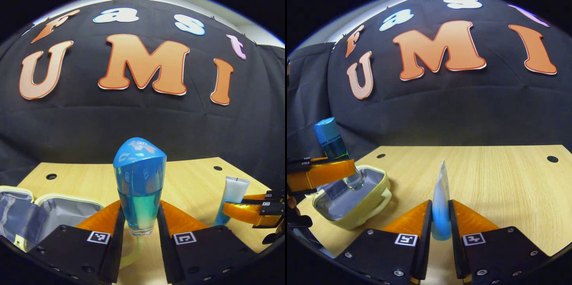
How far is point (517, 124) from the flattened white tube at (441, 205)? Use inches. 19.6
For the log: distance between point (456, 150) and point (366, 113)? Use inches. 22.9
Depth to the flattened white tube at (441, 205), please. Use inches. 4.7
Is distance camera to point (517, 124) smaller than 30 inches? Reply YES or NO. YES.
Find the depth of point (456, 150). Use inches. 22.4
